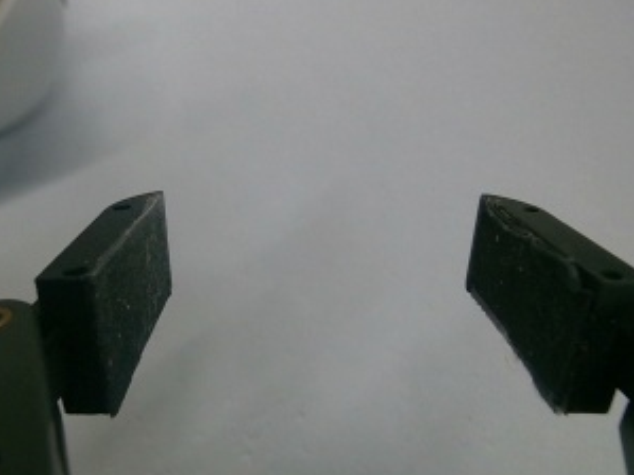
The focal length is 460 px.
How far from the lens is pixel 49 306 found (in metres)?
0.072

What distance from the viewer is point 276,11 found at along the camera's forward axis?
0.740 ft

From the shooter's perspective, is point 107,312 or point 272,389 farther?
point 272,389

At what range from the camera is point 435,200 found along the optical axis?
0.632 feet

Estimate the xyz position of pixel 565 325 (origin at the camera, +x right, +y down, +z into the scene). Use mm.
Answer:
(42, 15, 80)

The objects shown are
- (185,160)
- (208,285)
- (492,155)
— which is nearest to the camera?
(208,285)

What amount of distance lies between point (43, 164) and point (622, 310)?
173 millimetres

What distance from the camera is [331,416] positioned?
0.143m

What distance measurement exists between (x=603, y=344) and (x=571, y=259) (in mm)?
15

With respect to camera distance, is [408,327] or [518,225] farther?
[408,327]

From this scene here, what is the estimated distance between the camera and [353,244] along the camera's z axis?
174 mm

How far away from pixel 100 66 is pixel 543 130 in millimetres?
206

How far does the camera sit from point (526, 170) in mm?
214

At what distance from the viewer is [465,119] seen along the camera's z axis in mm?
220

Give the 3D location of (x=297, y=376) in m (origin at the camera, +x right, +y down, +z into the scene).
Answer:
(-0.006, 0.044, 0.146)

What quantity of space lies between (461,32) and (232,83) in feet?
0.439

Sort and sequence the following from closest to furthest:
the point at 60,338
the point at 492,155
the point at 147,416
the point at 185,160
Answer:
the point at 60,338
the point at 147,416
the point at 185,160
the point at 492,155

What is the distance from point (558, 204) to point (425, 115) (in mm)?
71

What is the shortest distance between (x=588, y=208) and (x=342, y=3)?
0.513ft

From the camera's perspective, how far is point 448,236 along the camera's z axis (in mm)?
186

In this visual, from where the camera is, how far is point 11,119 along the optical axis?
0.494 feet

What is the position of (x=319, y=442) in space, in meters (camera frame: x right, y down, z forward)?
(0.000, 0.061, 0.138)
